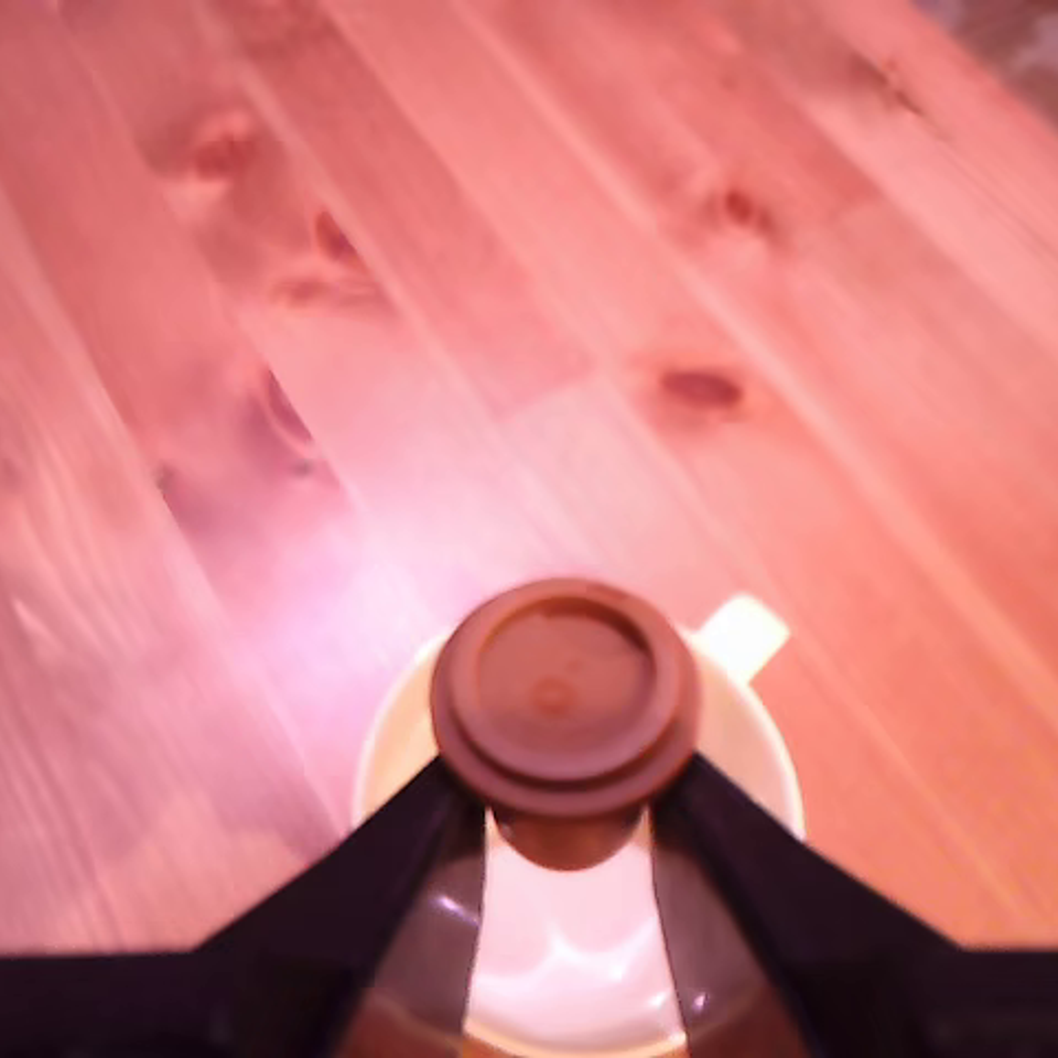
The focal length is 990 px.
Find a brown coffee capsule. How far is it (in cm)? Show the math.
Pixel: (567, 682)
Opposite edges: (472, 614), (653, 795)
Span in pixels = √((653 − 472)² + (795 − 614)²) = 256 px
Physical span ≈ 2.6 cm
Distance = focal length × physical span ÷ span in pixels = 990 × 2.6 ÷ 256 = 10.1 cm
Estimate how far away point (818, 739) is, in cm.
26.8
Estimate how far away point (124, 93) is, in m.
0.36
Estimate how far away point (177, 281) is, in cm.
32.3
